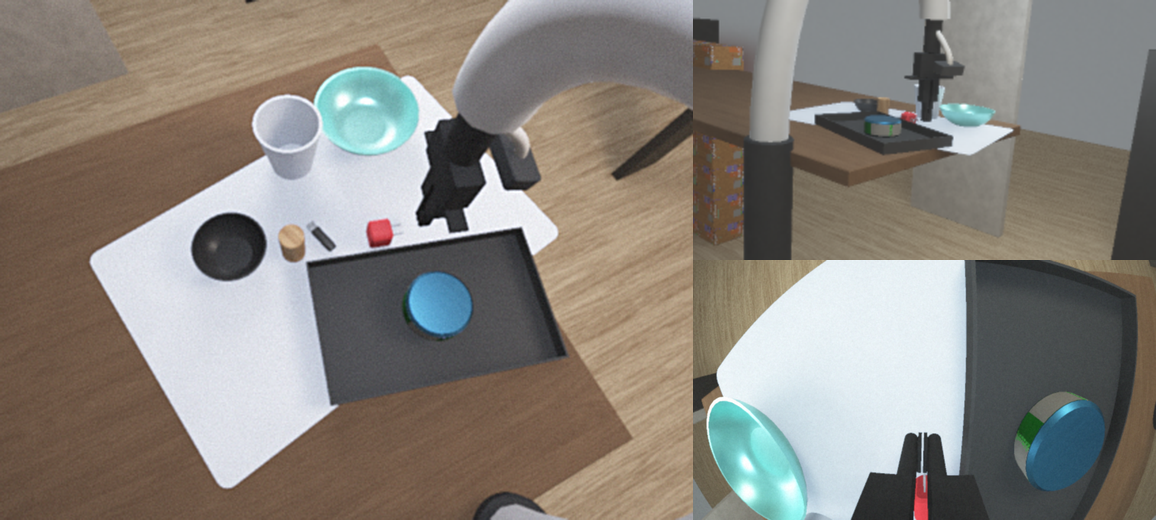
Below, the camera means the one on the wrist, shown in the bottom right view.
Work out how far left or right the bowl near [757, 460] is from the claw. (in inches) 8.1 in left.
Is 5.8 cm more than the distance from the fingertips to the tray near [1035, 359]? No.
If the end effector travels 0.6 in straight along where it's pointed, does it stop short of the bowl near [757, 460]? Yes.
